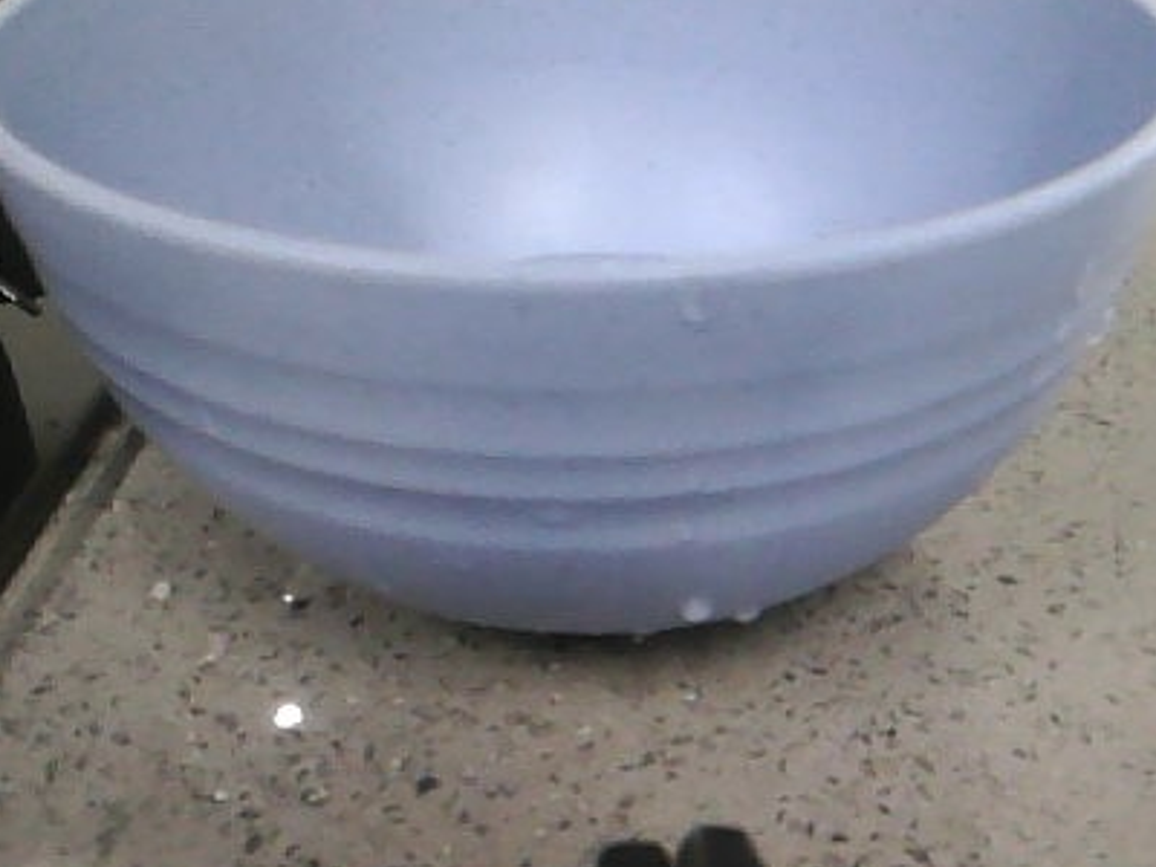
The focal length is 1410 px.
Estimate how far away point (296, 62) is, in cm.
23.3
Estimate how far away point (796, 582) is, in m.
0.17
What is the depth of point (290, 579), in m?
0.21
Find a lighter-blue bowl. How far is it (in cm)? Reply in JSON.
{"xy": [533, 342], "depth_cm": 12.3}
